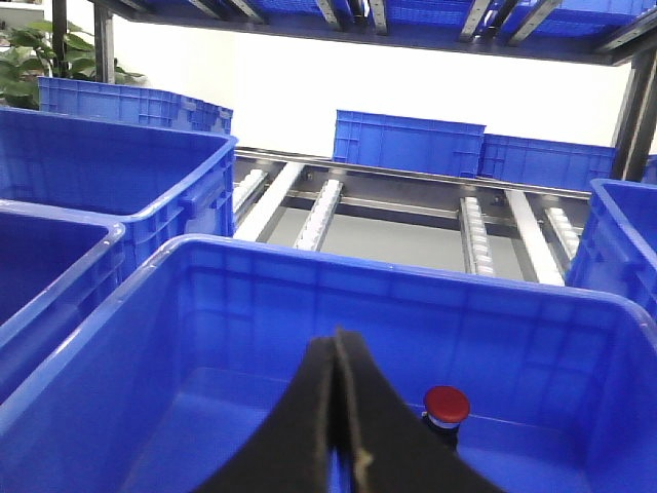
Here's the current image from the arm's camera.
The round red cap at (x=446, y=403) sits 355 millimetres from the gripper's fingertips.
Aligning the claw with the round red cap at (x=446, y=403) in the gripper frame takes 99 millimetres right and 218 millimetres down.
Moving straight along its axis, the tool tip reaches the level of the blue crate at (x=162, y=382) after 307 millimetres.
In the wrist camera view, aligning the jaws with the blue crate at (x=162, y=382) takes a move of 161 millimetres left and 232 millimetres down.
